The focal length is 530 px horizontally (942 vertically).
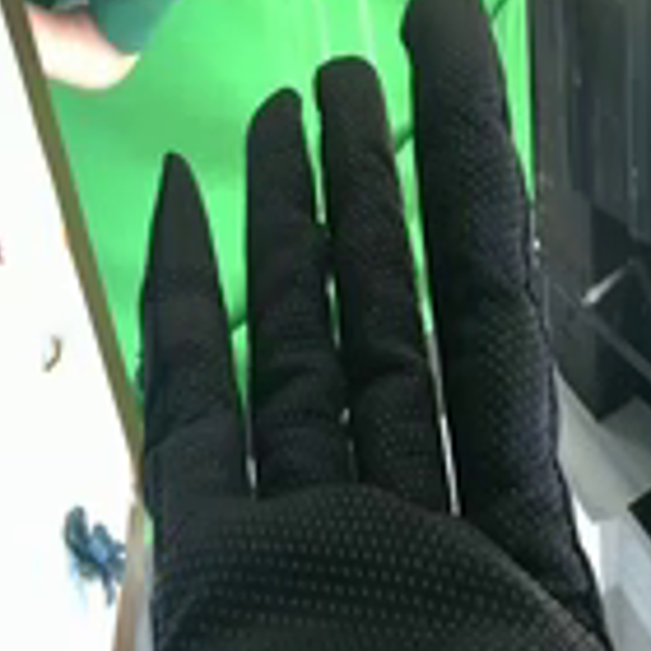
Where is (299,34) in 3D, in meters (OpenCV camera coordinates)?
(-0.070, -0.451, 1.434)

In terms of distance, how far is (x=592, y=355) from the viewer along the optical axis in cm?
308.5

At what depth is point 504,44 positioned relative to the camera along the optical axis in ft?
5.076

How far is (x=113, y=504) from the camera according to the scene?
449mm

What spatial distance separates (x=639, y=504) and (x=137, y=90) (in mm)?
2774

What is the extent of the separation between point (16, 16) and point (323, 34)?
1089mm

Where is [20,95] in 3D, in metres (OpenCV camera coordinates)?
(-0.239, -0.102, 0.411)

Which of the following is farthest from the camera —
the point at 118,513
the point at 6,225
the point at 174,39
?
the point at 174,39

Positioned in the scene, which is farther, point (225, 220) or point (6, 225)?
point (225, 220)

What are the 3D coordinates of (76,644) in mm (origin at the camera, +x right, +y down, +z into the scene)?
(-158, 114, 338)

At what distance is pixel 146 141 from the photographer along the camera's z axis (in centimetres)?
142.8

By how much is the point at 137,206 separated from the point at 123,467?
1053 millimetres

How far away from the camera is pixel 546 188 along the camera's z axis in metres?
3.091

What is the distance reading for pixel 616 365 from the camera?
10.097ft

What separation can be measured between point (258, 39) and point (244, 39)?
37 millimetres

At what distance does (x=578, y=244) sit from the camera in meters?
2.983

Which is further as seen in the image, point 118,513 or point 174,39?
point 174,39

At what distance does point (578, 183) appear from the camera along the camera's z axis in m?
2.768

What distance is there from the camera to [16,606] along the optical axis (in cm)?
28.2

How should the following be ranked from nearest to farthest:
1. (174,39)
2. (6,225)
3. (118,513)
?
(6,225) → (118,513) → (174,39)

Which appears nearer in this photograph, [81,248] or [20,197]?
[20,197]

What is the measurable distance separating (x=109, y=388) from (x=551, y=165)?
2922 mm

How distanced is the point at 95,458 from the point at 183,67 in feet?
3.594
